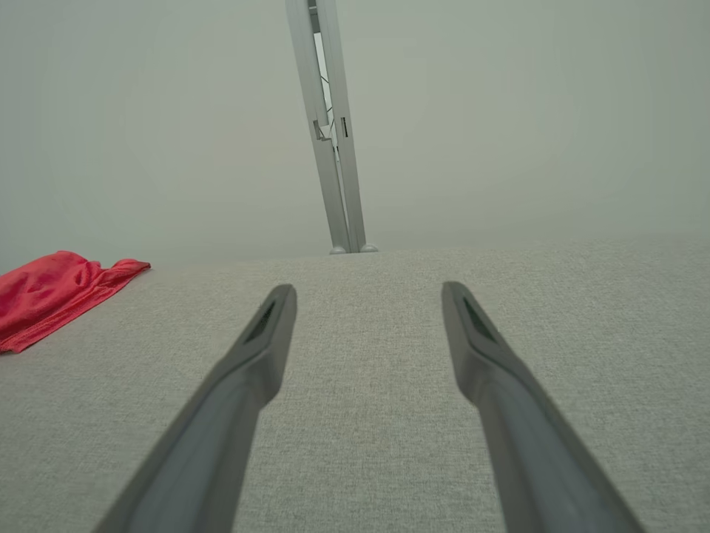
Query: From the camera's point of view, which is nearer: the surface at column 278, row 88 or the surface at column 66, row 497?
Result: The surface at column 66, row 497.
Query: I'd like the distance from the camera to the surface at column 341, row 351.
Result: 30.5 cm.
Query: Between the surface at column 212, row 189 and the surface at column 342, row 297, which is nearer the lens?
Result: The surface at column 342, row 297.
Query: As seen in the photo, which lies farther from the camera: the surface at column 704, row 160 or the surface at column 643, row 353?
Result: The surface at column 704, row 160.
Query: How far from the surface at column 278, row 88 is the surface at column 212, row 189?
Result: 25.6 cm.
